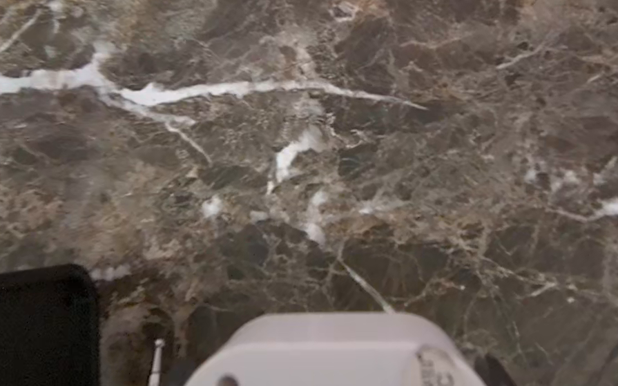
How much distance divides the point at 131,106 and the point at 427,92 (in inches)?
5.09

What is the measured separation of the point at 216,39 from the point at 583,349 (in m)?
0.189

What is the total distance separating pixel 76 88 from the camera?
209 millimetres

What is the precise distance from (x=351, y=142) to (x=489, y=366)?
11.1cm

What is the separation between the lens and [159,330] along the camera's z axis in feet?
0.655

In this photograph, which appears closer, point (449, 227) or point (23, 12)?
point (449, 227)

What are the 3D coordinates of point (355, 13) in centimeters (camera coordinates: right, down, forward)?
(2.1, -7.5, 19.6)

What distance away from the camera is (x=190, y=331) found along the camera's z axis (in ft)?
0.649

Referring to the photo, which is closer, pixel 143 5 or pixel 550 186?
pixel 550 186

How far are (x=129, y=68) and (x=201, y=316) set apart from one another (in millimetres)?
106

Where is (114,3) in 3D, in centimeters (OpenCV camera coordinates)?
(-9.0, -8.3, 21.0)

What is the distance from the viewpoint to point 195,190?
201mm

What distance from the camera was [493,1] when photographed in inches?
7.48

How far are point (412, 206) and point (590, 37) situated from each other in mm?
101

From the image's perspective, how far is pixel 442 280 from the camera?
0.187 metres

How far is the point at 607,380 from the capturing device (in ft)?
0.587

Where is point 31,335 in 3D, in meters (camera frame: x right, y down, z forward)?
(-0.094, 0.044, 0.171)

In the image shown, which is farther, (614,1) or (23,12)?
(23,12)

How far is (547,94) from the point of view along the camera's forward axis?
0.186m

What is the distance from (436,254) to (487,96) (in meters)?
0.065

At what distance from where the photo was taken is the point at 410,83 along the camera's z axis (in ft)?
0.631
